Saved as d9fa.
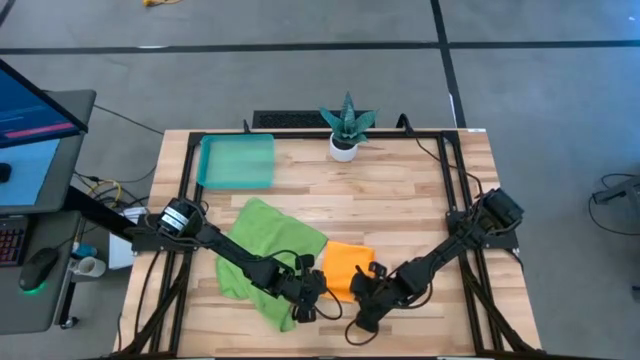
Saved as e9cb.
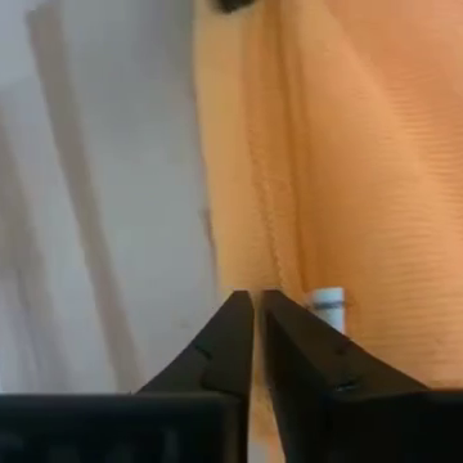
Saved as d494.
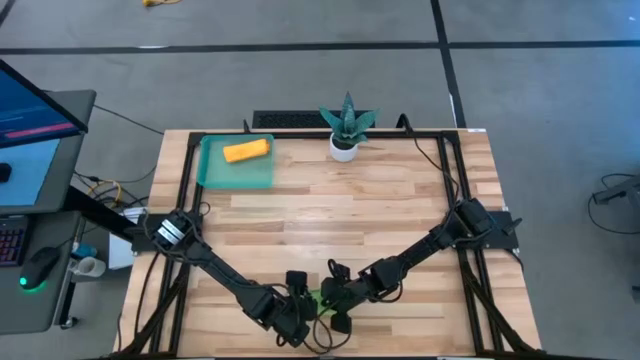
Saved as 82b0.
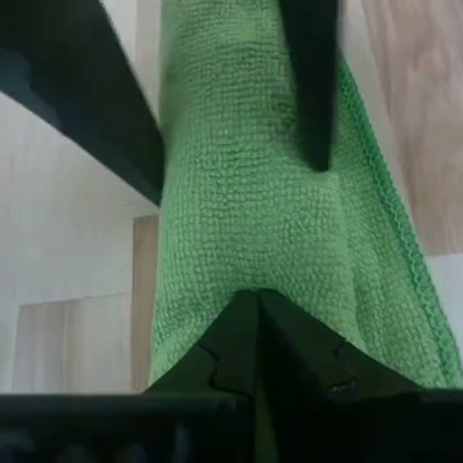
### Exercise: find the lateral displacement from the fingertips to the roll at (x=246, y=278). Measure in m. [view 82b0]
left by 0.003

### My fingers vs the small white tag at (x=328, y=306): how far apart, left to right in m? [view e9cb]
right by 0.020

